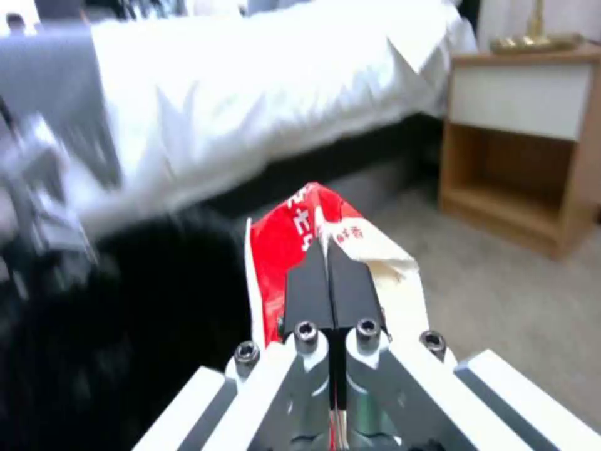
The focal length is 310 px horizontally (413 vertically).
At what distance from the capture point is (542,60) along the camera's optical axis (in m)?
0.820

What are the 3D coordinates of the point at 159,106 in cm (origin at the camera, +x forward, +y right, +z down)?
(59.6, -27.2, -16.7)

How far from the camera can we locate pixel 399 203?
50.79 inches

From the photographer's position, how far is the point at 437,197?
1301 mm

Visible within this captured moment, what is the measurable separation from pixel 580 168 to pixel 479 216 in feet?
0.952

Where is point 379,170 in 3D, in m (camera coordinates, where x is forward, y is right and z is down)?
(1.163, 0.298, -0.146)

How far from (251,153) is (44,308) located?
485 mm

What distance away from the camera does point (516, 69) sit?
0.874 meters

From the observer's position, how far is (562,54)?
0.791 metres

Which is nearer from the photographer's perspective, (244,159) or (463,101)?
(244,159)

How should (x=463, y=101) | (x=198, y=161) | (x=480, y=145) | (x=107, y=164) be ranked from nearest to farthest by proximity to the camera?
1. (x=107, y=164)
2. (x=198, y=161)
3. (x=463, y=101)
4. (x=480, y=145)

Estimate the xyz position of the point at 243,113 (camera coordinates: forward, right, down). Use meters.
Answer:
(0.685, -0.125, -0.180)

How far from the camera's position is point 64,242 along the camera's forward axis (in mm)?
291

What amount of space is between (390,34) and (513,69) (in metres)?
0.362

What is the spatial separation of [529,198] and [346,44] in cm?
77.5

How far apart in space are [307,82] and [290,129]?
0.100 m

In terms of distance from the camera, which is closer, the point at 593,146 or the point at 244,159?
the point at 244,159

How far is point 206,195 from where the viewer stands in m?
0.717

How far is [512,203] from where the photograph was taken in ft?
3.468

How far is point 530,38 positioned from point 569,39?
0.090 metres

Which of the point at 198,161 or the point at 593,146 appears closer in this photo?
the point at 198,161

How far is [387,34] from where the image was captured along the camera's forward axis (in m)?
0.903

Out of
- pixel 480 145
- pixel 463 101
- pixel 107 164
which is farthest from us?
pixel 480 145
